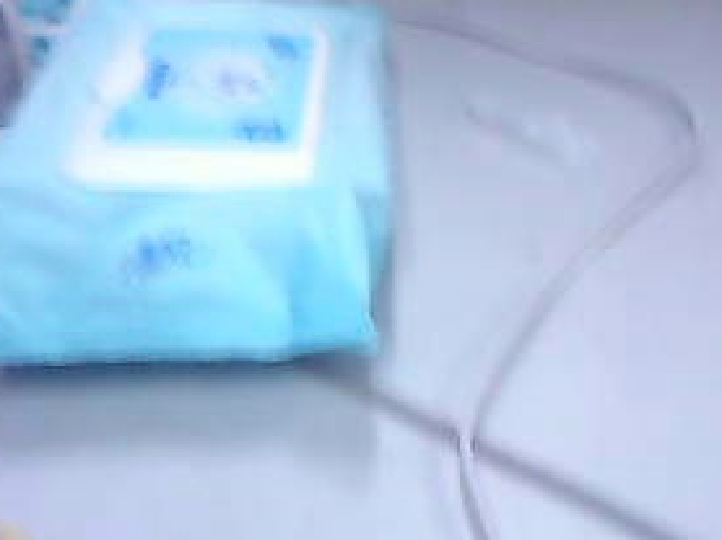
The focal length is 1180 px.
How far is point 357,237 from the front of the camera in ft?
1.072

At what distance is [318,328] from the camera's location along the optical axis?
12.65 inches

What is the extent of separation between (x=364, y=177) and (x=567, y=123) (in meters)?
0.142

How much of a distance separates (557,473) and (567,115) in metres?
0.199

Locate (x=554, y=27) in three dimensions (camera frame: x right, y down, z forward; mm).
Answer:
(89, -113, 537)

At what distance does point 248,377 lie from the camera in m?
0.352

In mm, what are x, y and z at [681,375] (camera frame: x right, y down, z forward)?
(93, 31, 338)

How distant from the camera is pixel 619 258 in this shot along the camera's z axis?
0.387 metres

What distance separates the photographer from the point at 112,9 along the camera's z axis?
44.5 centimetres

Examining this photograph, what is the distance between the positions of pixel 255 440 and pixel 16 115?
13.0 cm

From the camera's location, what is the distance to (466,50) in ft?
1.712

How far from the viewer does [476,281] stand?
0.382m

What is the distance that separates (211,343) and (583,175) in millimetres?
172

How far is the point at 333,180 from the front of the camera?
343 mm

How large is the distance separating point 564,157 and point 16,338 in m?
0.214

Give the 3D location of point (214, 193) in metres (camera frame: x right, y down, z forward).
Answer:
(-0.041, -0.022, 0.338)

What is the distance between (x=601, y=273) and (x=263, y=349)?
122 millimetres

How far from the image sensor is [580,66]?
50.3cm
